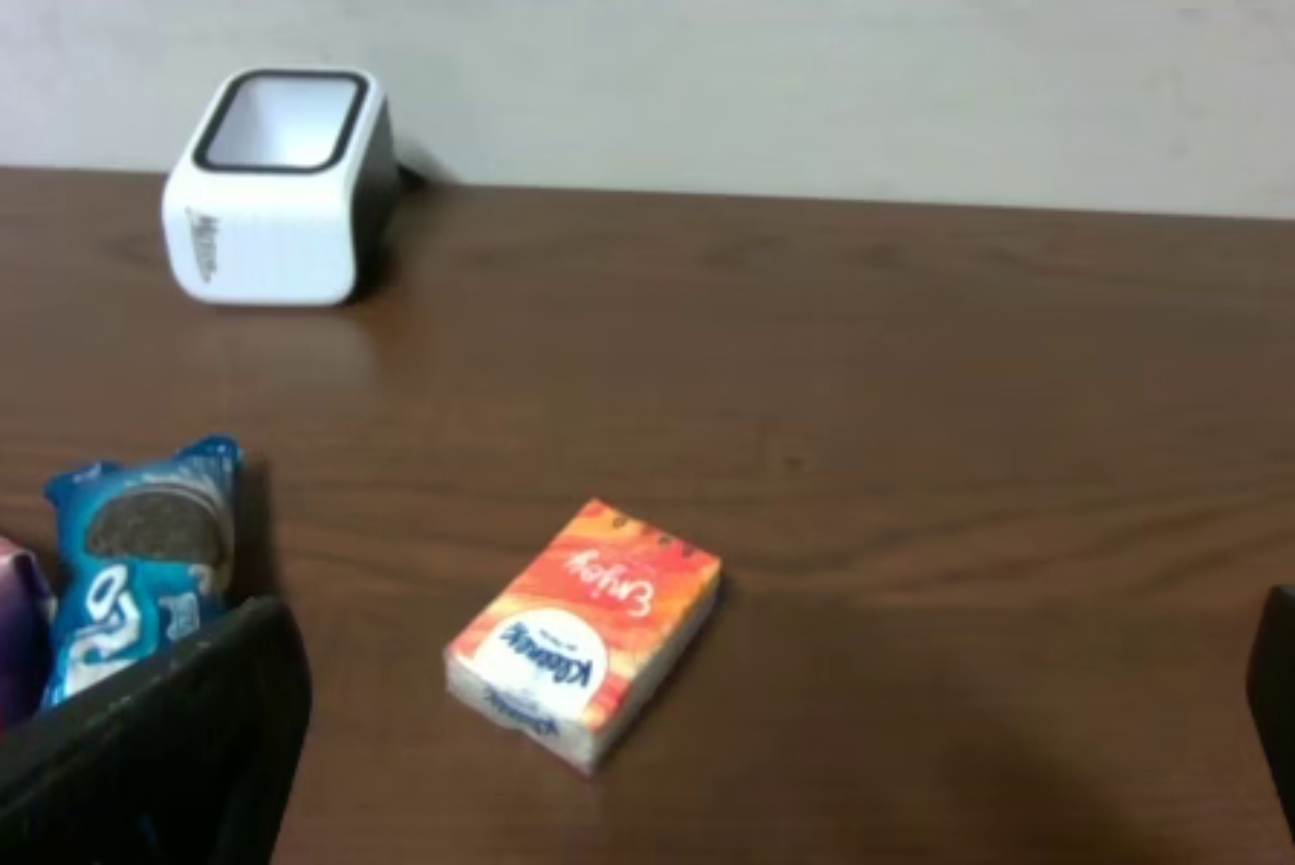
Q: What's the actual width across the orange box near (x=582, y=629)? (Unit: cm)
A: Approximately 7.3 cm.
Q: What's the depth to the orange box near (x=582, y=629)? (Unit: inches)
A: Its depth is about 10.5 in.
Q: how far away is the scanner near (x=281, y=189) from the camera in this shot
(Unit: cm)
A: 42.7 cm, roughly.
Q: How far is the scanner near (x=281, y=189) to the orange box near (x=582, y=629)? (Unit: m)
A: Around 0.277 m.
